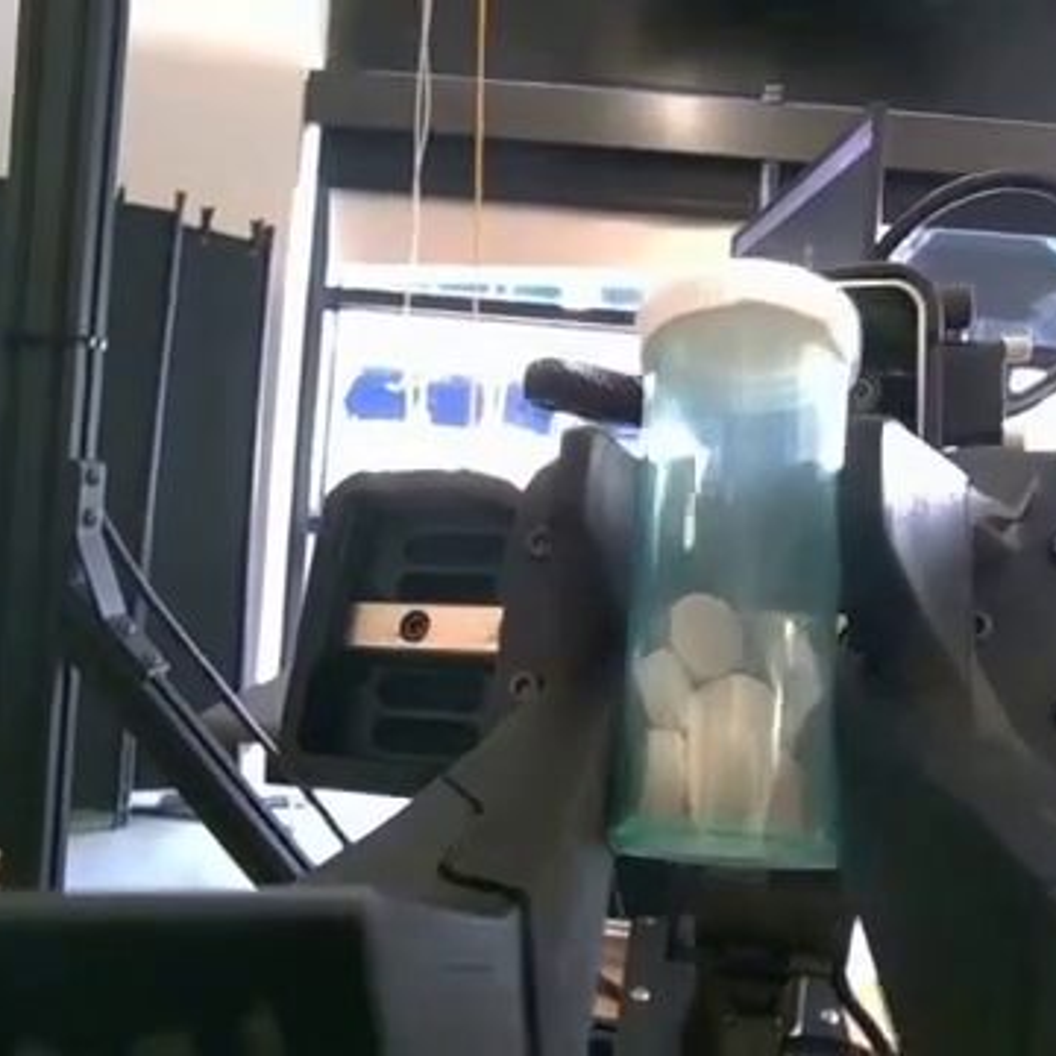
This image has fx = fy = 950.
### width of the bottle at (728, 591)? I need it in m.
0.021

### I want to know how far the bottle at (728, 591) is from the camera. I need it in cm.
9.6

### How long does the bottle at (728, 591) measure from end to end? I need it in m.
0.061

